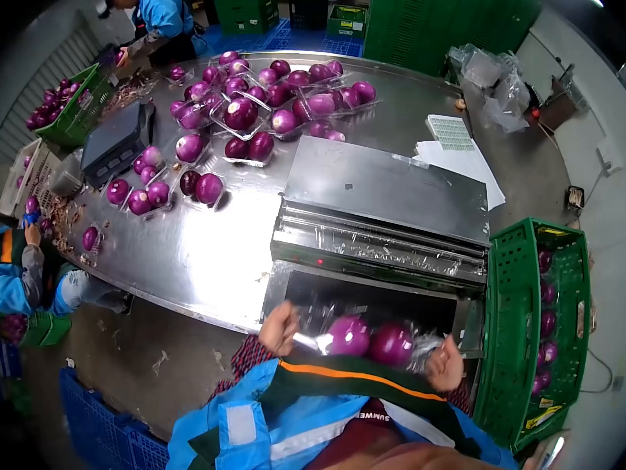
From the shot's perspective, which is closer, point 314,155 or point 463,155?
point 314,155

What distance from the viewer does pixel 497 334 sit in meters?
0.482

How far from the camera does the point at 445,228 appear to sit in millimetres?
477

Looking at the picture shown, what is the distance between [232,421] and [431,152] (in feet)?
2.918

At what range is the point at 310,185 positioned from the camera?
510mm

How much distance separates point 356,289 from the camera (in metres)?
0.493

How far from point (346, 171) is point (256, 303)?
1.293 ft

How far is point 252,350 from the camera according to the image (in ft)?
1.136

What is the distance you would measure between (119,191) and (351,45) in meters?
2.792

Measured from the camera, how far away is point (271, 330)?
0.382m

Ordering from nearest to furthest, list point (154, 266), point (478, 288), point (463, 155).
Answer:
1. point (478, 288)
2. point (154, 266)
3. point (463, 155)

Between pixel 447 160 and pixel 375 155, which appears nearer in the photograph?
pixel 375 155

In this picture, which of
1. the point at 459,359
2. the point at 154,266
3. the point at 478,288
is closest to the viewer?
the point at 459,359

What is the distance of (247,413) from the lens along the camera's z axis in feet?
0.565

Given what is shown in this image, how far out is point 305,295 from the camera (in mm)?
477

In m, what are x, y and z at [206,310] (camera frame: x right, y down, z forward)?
(-0.296, 0.207, 0.603)

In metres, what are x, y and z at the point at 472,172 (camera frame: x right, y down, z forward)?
(0.564, -0.227, 0.701)

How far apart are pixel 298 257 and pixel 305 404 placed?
12.43 inches

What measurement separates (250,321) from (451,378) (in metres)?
0.488

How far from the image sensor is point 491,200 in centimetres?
65.4

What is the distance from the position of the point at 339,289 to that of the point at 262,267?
0.233m

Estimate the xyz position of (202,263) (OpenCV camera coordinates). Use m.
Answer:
(-0.318, 0.079, 0.642)

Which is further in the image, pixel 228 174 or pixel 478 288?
pixel 228 174
